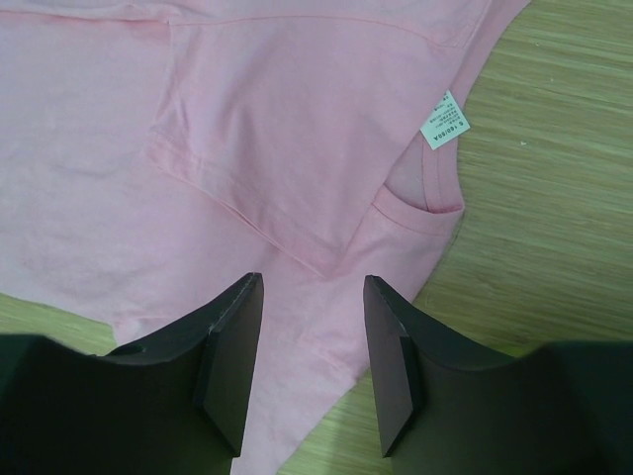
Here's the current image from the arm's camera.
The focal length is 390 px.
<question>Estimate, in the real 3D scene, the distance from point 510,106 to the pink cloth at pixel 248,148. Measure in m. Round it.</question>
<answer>0.19</answer>
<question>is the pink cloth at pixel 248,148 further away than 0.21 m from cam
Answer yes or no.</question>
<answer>yes</answer>
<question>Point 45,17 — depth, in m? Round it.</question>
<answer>0.30</answer>
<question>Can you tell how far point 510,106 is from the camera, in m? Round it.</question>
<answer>0.27</answer>
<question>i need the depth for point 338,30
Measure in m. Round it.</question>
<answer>0.28</answer>
